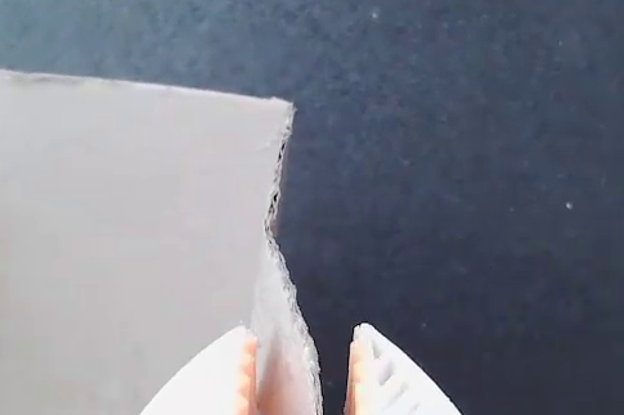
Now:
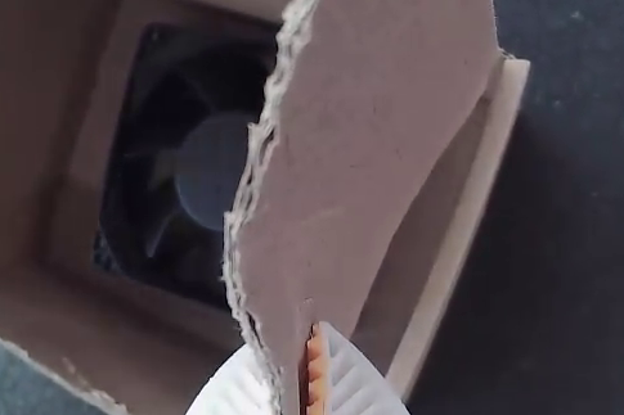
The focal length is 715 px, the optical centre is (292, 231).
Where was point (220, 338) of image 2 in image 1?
out of view
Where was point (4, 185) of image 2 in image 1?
out of view
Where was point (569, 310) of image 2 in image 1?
out of view
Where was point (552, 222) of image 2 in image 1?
out of view
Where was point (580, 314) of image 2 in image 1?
out of view
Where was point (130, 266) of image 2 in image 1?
out of view
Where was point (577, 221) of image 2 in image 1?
out of view
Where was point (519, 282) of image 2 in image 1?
out of view
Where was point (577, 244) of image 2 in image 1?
out of view
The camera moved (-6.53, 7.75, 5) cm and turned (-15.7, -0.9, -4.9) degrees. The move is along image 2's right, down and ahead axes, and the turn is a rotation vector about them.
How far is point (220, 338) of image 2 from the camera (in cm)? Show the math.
Same point in image 1: out of view, so can't triangulate
Depth ~ 27.2 cm
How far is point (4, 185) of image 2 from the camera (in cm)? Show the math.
Same point in image 1: out of view, so can't triangulate
Depth ~ 25.7 cm
